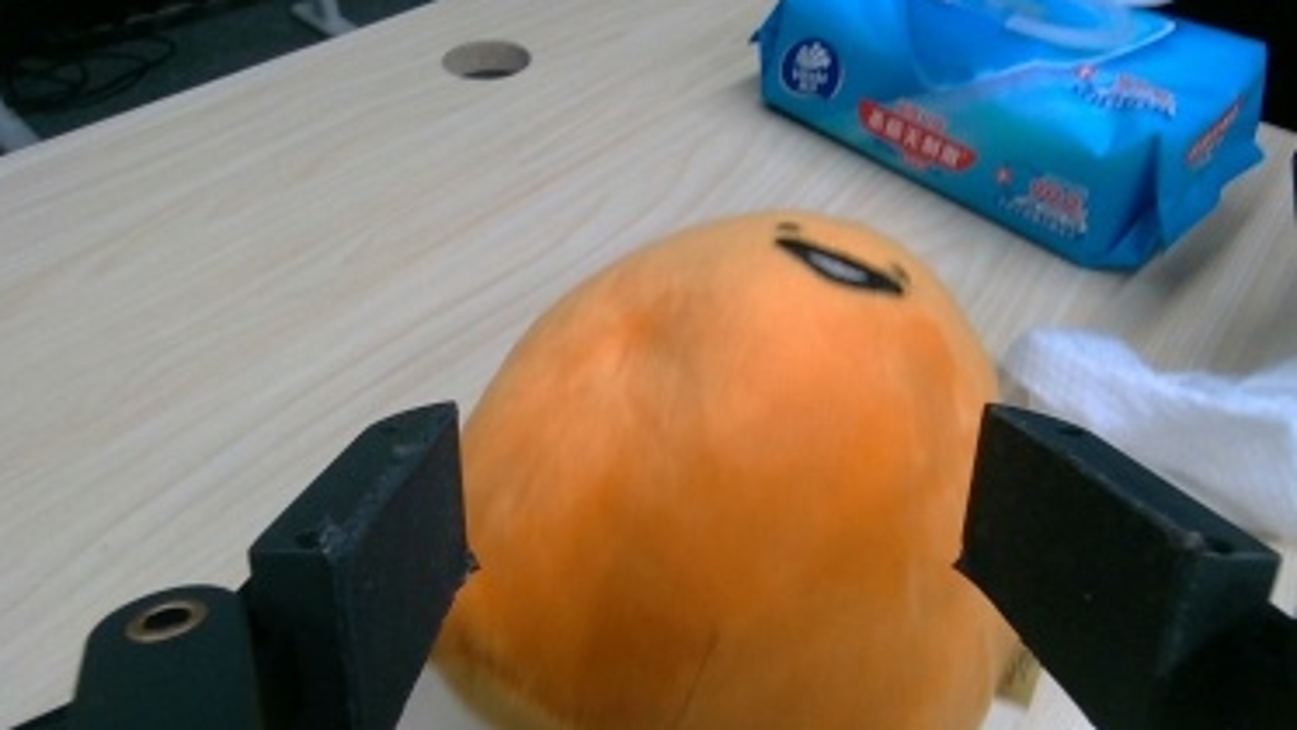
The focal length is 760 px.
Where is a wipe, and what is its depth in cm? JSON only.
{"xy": [1062, 106], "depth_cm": 29.3}
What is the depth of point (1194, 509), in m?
0.07
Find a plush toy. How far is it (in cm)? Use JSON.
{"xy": [724, 637], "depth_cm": 11.8}
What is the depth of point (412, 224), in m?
0.32
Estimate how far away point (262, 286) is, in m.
0.29
